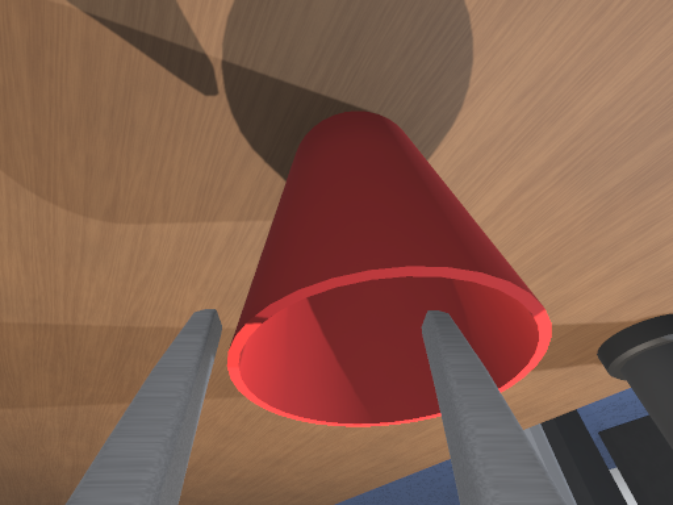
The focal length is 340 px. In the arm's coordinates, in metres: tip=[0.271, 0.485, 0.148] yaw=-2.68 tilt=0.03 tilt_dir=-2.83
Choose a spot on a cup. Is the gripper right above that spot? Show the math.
Cup: pixel (373, 326)
Spot straight below the gripper: (319, 162)
Gap right in the image ≈ 0.024 m
Gap up in the image ≈ -0.043 m
Image right, in the arm's axes = (cos(yaw), sin(yaw)) = (cos(-2.68), sin(-2.68)) = (-0.895, -0.445)
Image up, in the arm's axes = (-sin(yaw), cos(yaw)) = (0.445, -0.895)
Move = gap right × image right + gap up × image up = 0.024 × (-0.895, -0.445) + (-0.043) × (0.445, -0.895) = (-0.041, 0.028) m
Target = tip + move = (0.271, 0.485) + (-0.041, 0.028) = (0.230, 0.513) m
Length of the move = √((-0.041)² + 0.028²) = 0.050 m
Lined up (within 0.02 m)? 0.050 ≥ 0.02, so no
